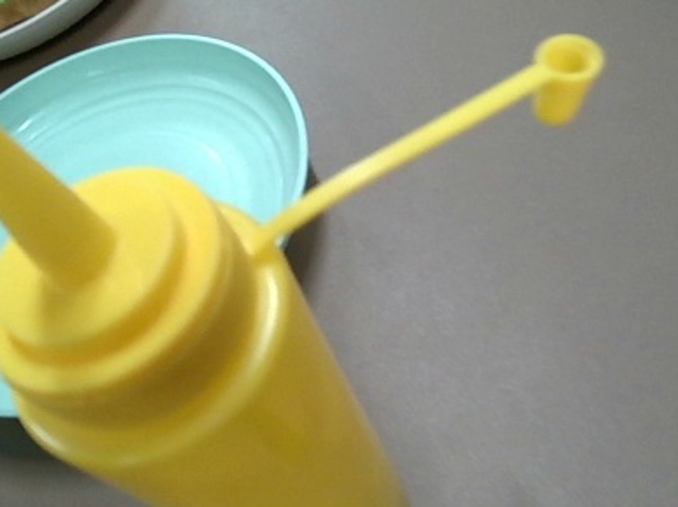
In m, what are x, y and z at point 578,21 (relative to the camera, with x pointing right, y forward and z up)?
(0.106, 0.316, 0.103)

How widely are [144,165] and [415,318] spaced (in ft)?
0.495

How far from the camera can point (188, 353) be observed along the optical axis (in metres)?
0.084

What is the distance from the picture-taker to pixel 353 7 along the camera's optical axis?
0.358 meters

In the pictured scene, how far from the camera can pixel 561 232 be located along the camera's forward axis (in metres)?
0.256

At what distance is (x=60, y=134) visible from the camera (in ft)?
1.103

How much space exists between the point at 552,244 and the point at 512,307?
3.0cm

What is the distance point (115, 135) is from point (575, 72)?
0.870 ft

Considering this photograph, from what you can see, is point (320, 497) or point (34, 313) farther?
point (320, 497)

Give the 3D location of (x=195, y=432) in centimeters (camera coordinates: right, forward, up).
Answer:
(-1.9, 8.9, -2.4)

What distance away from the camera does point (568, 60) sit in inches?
4.36

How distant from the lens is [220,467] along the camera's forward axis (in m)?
0.098

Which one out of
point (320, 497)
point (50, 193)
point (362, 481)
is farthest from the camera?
point (362, 481)

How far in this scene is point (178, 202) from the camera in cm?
9.3

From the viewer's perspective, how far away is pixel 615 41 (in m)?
0.305

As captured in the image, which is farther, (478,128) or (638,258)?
(478,128)

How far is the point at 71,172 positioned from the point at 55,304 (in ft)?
0.854

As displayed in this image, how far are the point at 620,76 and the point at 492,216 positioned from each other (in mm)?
87

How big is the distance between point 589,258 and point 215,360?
0.191 metres

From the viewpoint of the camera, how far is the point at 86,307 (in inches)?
3.25

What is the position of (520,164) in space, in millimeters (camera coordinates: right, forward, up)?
(72, 278, 35)

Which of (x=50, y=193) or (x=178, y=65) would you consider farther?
(x=178, y=65)

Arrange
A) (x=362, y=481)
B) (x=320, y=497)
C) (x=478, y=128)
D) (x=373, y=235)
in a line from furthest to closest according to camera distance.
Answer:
(x=478, y=128), (x=373, y=235), (x=362, y=481), (x=320, y=497)
